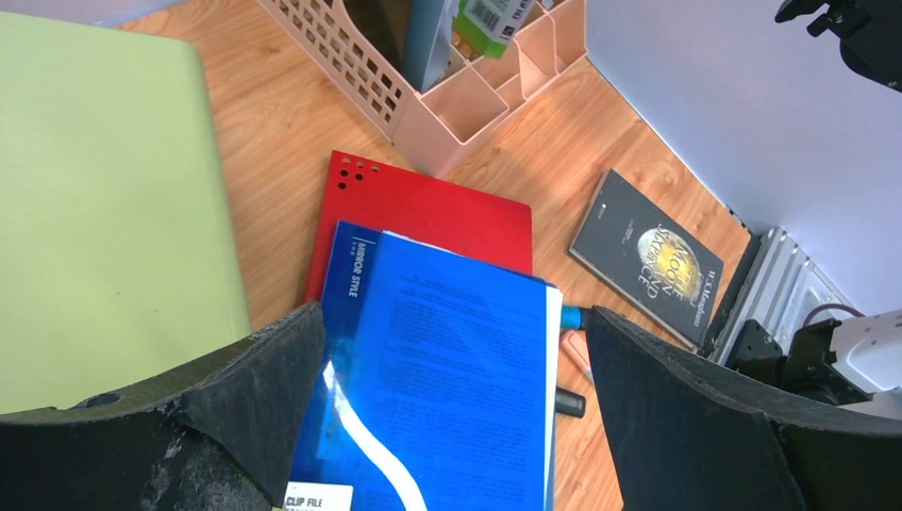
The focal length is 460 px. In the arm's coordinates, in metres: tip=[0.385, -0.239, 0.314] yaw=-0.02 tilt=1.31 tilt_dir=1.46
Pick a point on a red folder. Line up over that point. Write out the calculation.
Red folder: pixel (426, 208)
Where the gripper would land: (342, 398)
Error right in the picture ≈ 0.066 m
Error up in the picture ≈ 0.197 m
Picture right, in the arm's axes = (cos(yaw), sin(yaw)) = (cos(-0.02), sin(-0.02)) = (1.000, -0.020)
Picture up, in the arm's axes = (-sin(yaw), cos(yaw)) = (0.020, 1.000)
Move = error right × picture right + error up × picture up = 0.066 × (1.000, -0.020) + 0.197 × (0.020, 1.000) = (0.070, 0.196) m
New position = tip + move = (0.385, -0.239) + (0.070, 0.196) = (0.455, -0.043) m
Distance to move = √(0.070² + 0.196²) = 0.208 m
Lined up to begin with (within 0.02 m)? 0.208 ≥ 0.02, so no
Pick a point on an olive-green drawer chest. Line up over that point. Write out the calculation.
Olive-green drawer chest: pixel (96, 192)
Where the gripper would land: (342, 398)
Error right in the picture ≈ -0.147 m
Error up in the picture ≈ 0.071 m
Picture right, in the arm's axes = (cos(yaw), sin(yaw)) = (cos(-0.02), sin(-0.02)) = (1.000, -0.020)
Picture up, in the arm's axes = (-sin(yaw), cos(yaw)) = (0.020, 1.000)
Move = error right × picture right + error up × picture up = -0.147 × (1.000, -0.020) + 0.071 × (0.020, 1.000) = (-0.146, 0.074) m
New position = tip + move = (0.385, -0.239) + (-0.146, 0.074) = (0.239, -0.165) m
Distance to move = √((-0.146)² + 0.074²) = 0.164 m
Lined up to begin with (within 0.02 m)? 0.164 ≥ 0.02, so no
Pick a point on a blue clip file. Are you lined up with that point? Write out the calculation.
Blue clip file: pixel (447, 362)
Where the gripper would land: (342, 398)
Error right in the picture ≈ 0.094 m
Error up in the picture ≈ 0.038 m
Picture right, in the arm's axes = (cos(yaw), sin(yaw)) = (cos(-0.02), sin(-0.02)) = (1.000, -0.020)
Picture up, in the arm's axes = (-sin(yaw), cos(yaw)) = (0.020, 1.000)
Move = error right × picture right + error up × picture up = 0.094 × (1.000, -0.020) + 0.038 × (0.020, 1.000) = (0.095, 0.036) m
New position = tip + move = (0.385, -0.239) + (0.095, 0.036) = (0.480, -0.203) m
Distance to move = √(0.095² + 0.036²) = 0.102 m
Lined up (within 0.02 m)? 0.102 ≥ 0.02, so no
